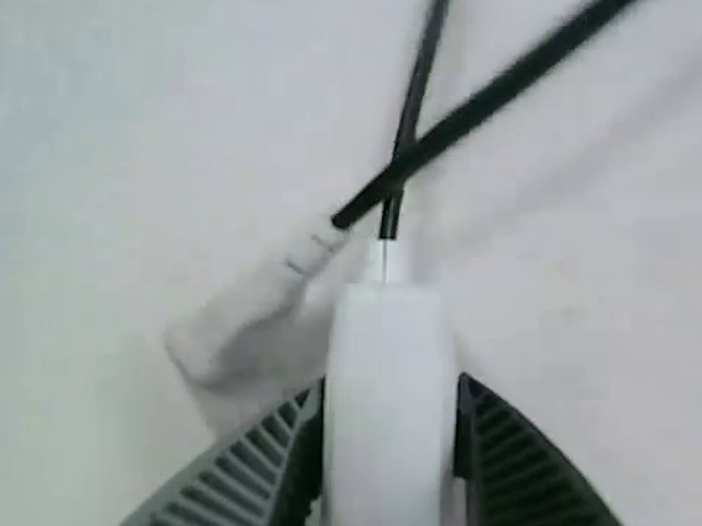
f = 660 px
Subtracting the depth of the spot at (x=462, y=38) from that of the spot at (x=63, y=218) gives five centimetres.
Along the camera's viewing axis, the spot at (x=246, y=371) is sixteen centimetres out.
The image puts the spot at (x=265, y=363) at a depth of sixteen centimetres.
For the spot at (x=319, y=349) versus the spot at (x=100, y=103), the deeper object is the spot at (x=100, y=103).
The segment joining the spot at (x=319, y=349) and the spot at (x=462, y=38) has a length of seven centimetres.
